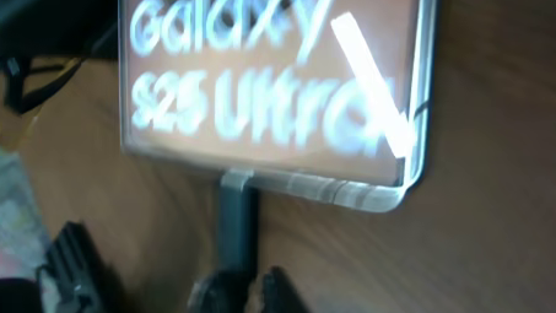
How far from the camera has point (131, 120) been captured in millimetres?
102

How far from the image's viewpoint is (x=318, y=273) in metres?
0.334

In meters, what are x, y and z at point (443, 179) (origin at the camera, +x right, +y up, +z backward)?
(0.125, -0.018, -0.317)

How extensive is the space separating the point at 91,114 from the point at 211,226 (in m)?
0.369

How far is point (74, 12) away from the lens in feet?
0.334

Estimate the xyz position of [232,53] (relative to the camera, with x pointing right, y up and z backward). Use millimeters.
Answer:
(-10, 22, -84)

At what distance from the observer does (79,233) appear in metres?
0.529

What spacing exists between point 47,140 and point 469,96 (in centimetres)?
68.8

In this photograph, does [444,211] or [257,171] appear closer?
[257,171]

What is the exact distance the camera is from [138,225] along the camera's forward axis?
0.473m

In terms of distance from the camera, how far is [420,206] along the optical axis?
31.7 cm

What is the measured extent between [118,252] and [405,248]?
33.8cm

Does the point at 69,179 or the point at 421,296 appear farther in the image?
the point at 69,179

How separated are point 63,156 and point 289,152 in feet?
2.201

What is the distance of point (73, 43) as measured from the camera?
0.379 feet

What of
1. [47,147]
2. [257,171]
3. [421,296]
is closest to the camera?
[257,171]

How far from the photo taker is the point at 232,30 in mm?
83

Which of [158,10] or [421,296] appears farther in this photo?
[421,296]

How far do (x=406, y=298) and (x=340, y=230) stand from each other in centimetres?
7.3

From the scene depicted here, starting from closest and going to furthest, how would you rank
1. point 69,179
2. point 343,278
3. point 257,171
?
point 257,171
point 343,278
point 69,179

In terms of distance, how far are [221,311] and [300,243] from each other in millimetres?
285

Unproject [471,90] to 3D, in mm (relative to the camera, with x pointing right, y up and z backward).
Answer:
(154, 53, -336)

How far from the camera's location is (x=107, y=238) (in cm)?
49.6
